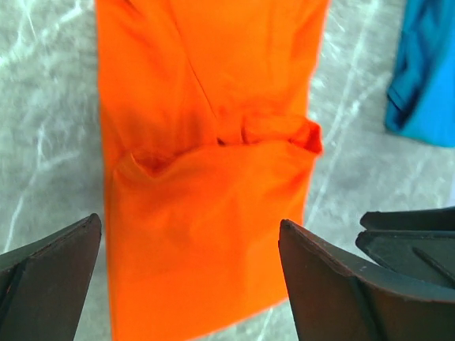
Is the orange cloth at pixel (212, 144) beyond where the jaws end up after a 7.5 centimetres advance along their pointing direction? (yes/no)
yes
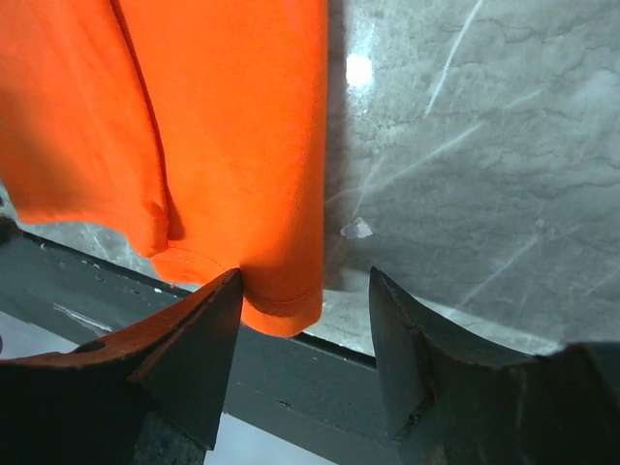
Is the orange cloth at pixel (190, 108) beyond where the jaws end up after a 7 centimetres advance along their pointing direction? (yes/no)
no
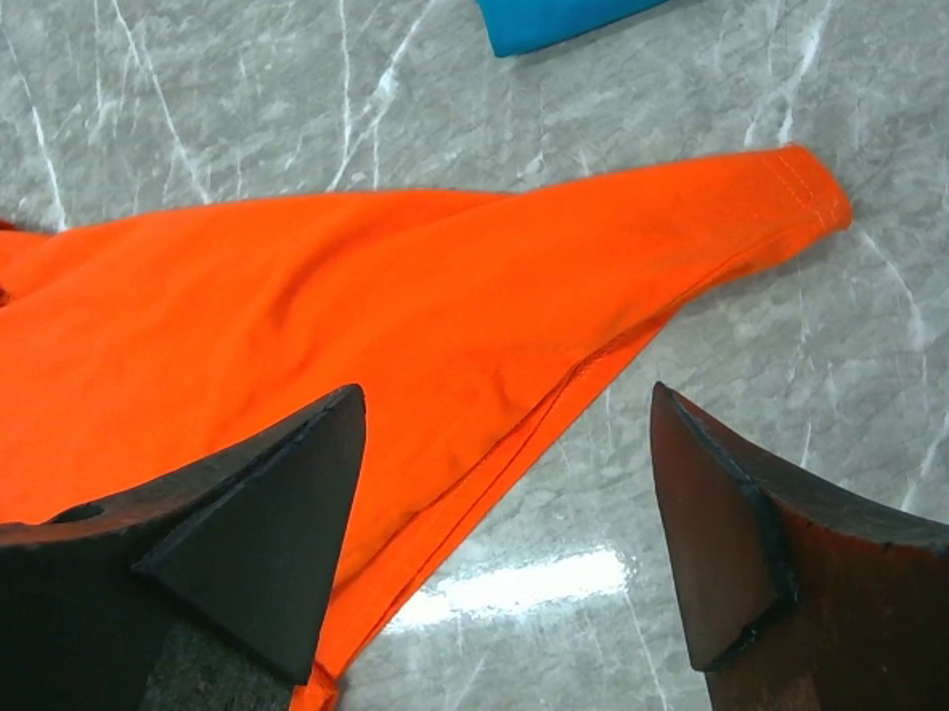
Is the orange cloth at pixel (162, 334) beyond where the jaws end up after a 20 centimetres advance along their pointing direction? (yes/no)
no
